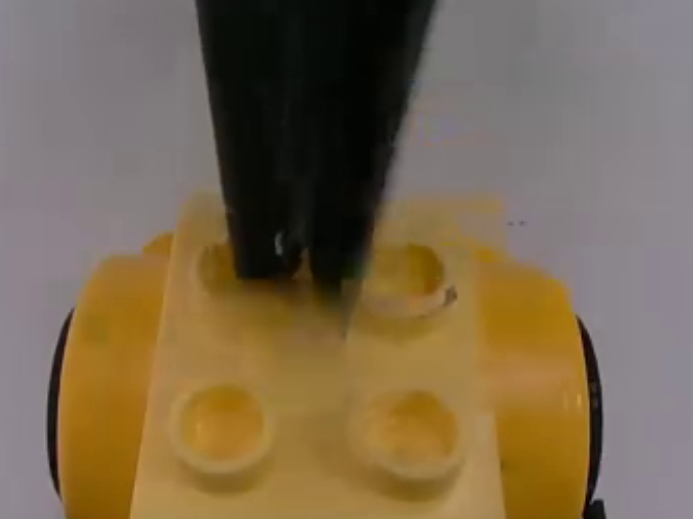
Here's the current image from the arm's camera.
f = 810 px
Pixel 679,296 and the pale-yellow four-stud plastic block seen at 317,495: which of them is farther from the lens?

Farther: pixel 679,296

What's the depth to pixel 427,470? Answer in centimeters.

Close to 6.6 cm.

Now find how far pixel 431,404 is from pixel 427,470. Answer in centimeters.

Around 0.6 cm.

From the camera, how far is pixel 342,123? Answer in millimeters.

Estimated at 62 mm.

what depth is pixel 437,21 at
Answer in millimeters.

Looks like 166 mm.

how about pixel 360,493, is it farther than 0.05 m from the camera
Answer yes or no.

yes

